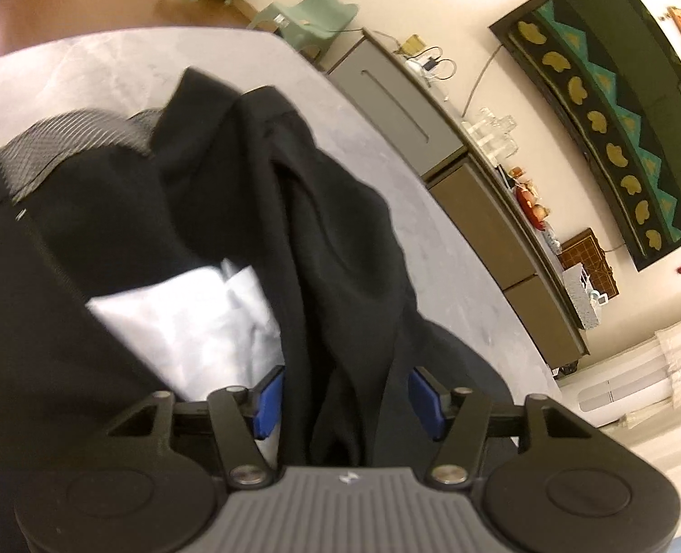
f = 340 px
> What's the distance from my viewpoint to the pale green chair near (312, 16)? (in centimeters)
Around 131.9 cm.
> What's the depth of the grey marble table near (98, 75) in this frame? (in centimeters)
Around 19.8 cm.
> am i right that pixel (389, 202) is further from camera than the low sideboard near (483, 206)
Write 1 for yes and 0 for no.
0
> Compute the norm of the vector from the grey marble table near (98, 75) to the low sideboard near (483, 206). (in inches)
Around 52.3 in.
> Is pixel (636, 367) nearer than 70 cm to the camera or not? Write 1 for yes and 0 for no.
0
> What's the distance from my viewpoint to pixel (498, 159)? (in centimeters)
Around 125.8 cm.
